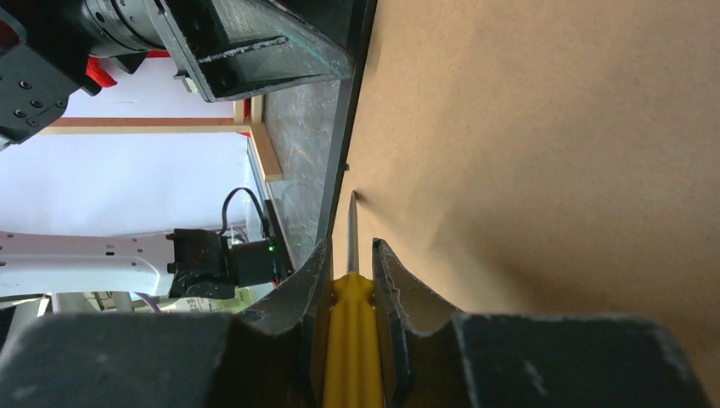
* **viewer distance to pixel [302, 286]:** 93 millimeters
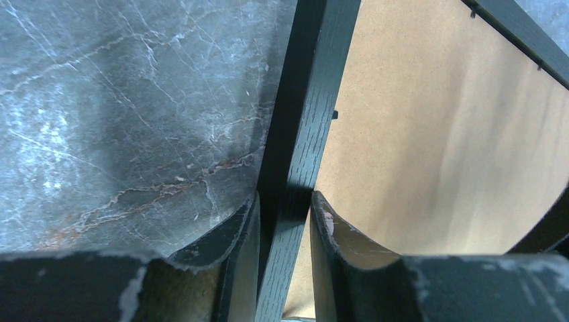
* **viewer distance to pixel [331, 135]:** 162 millimeters
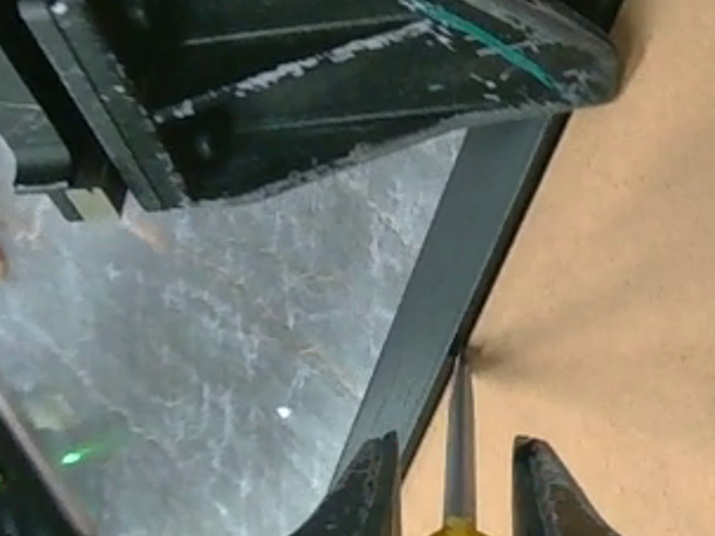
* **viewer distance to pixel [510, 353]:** 219 millimeters
